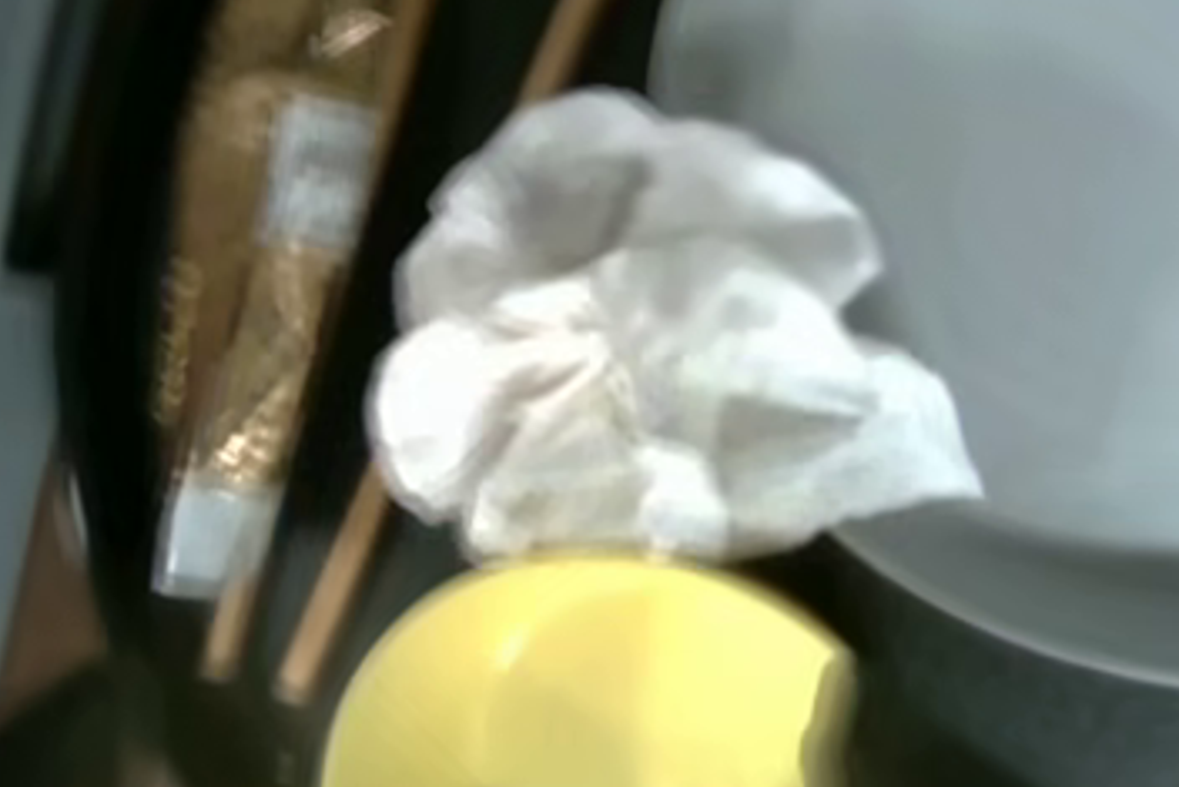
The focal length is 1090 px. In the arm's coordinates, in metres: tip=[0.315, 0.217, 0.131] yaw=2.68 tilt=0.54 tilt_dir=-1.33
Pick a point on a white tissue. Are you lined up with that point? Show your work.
White tissue: at (634, 396)
Spot straight below the gripper: (671, 512)
Offset right in the image ≈ -0.007 m
Offset up in the image ≈ 0.018 m
Image right, in the arm's axes = (cos(yaw), sin(yaw)) = (cos(2.68), sin(2.68)) = (-0.895, 0.445)
Image up, in the arm's axes = (-sin(yaw), cos(yaw)) = (-0.445, -0.895)
Move = offset right × image right + offset up × image up = -0.007 × (-0.895, 0.445) + 0.018 × (-0.445, -0.895) = (-0.002, -0.019) m
Target = tip + move = (0.315, 0.217) + (-0.002, -0.019) = (0.313, 0.198) m
Distance to move = √((-0.002)² + (-0.019)²) = 0.019 m
Lined up (within 0.02 m)? 0.019 < 0.02, so yes
